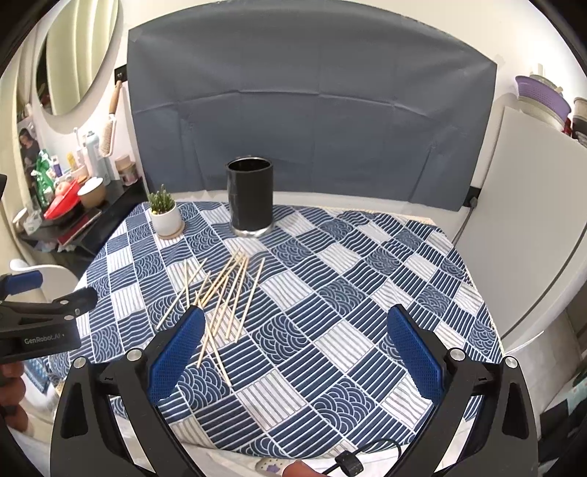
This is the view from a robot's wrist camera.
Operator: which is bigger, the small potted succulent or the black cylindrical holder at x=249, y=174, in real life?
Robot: The black cylindrical holder
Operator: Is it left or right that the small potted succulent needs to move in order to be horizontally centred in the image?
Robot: Right
